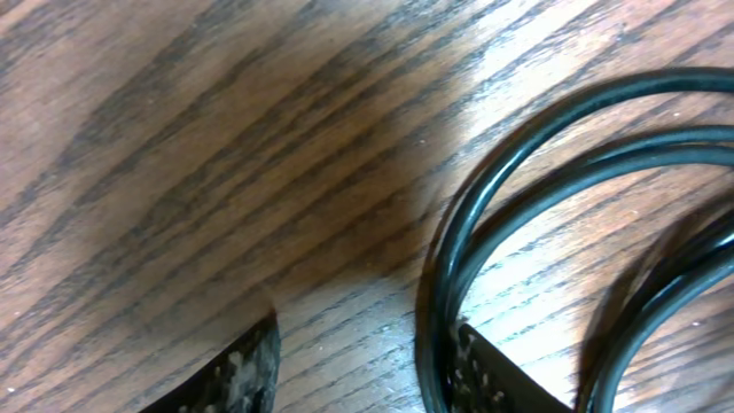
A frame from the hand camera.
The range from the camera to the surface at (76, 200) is 8 cm.
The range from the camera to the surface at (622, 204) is 9 cm.
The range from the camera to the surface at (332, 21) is 7 cm.
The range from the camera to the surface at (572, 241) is 9 cm.
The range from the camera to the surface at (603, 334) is 10 cm.
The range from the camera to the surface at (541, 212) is 9 cm.
